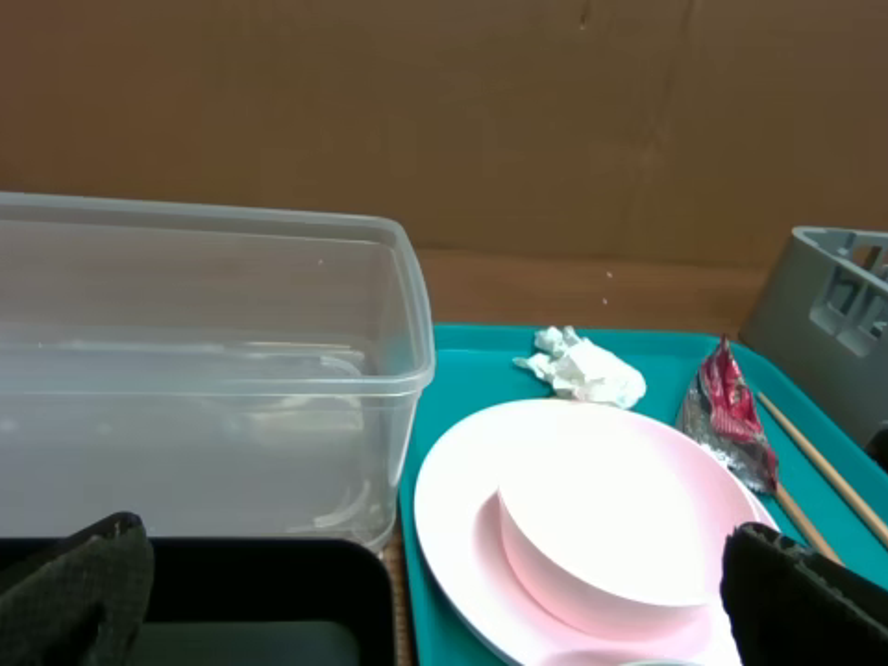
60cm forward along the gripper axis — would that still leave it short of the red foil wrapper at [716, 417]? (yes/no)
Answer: No.
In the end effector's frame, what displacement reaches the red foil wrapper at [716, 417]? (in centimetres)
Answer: 17.1 right, 13.7 down and 24.0 forward
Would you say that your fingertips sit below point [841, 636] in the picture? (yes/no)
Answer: No.
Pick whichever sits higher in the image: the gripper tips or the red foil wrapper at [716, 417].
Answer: The red foil wrapper at [716, 417].
